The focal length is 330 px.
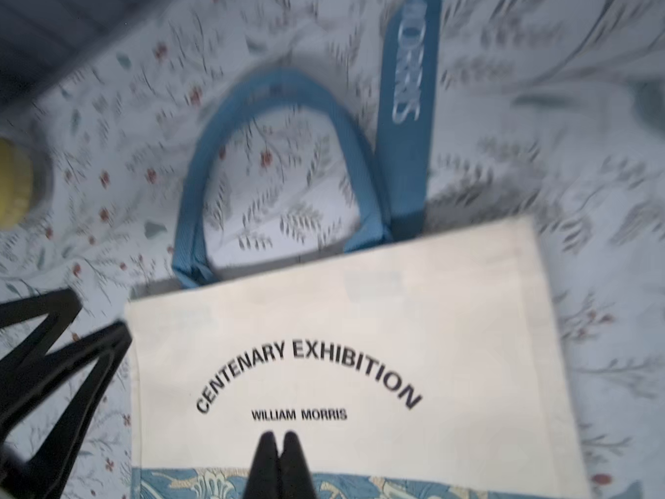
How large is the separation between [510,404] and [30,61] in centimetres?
64.0

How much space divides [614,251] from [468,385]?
0.109 m

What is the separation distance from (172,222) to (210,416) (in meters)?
0.176

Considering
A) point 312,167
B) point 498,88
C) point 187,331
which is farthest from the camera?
point 187,331

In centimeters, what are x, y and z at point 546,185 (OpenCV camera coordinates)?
(12.8, -3.6, 22.7)

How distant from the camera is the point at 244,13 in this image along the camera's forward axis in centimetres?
30.4

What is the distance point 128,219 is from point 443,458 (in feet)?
1.148

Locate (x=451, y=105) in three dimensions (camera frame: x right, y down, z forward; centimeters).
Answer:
(7.9, -9.2, 24.7)

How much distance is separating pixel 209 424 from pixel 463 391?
0.211 metres

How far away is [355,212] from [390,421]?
0.470ft

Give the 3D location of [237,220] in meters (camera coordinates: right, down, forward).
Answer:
(-0.087, -0.024, 0.290)

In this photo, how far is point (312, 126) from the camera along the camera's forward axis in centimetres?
27.6

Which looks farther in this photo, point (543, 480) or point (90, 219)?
point (90, 219)

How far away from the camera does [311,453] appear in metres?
0.254

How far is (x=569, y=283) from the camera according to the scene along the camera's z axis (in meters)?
0.219

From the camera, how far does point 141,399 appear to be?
307 millimetres

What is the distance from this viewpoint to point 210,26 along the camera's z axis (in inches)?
12.41

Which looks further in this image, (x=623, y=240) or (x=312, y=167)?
(x=312, y=167)

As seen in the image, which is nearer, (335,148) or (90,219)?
(335,148)

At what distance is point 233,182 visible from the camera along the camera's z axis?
0.295m

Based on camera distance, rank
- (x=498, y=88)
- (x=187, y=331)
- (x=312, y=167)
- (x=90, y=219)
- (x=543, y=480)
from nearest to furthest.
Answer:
(x=543, y=480) < (x=498, y=88) < (x=312, y=167) < (x=187, y=331) < (x=90, y=219)

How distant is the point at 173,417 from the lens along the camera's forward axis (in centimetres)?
29.4

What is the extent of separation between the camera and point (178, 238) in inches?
11.50
